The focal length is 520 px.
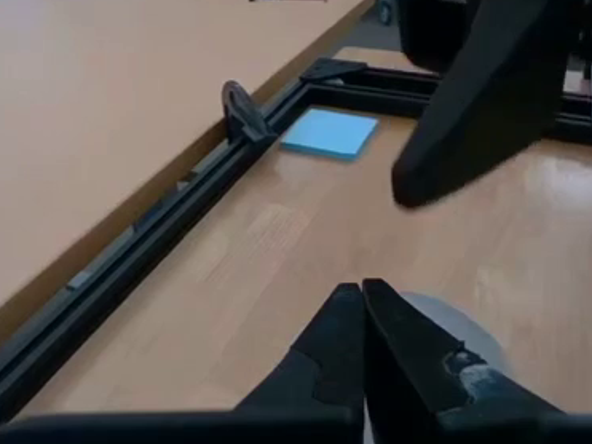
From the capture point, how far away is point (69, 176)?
1.477 ft

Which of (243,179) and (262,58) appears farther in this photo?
(262,58)

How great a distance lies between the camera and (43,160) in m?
0.475

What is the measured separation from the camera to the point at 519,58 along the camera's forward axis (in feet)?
0.333

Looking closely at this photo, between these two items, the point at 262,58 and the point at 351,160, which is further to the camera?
the point at 262,58

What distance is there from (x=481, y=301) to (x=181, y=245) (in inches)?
8.21

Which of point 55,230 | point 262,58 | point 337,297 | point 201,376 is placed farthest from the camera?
point 262,58

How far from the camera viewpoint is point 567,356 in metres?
0.283

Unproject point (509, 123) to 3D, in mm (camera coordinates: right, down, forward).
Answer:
(47, -22, 111)

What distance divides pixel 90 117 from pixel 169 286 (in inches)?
10.99

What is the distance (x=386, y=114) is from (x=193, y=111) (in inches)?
7.86

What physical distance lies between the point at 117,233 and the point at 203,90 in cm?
23.8

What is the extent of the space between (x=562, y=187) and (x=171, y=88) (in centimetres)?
41.8

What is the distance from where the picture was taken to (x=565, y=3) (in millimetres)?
108

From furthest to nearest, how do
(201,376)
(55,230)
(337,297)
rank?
1. (55,230)
2. (201,376)
3. (337,297)

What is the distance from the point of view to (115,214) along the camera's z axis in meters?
0.409

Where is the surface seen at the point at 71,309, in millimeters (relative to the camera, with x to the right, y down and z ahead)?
(-135, 52, 315)

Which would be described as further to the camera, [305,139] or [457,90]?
[305,139]

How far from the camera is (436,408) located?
0.197ft

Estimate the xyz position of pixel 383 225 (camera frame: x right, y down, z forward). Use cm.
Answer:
(6.5, 0.3, 38.2)

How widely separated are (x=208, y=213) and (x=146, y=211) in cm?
6.1

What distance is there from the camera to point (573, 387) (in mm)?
268

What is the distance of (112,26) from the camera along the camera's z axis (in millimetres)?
779
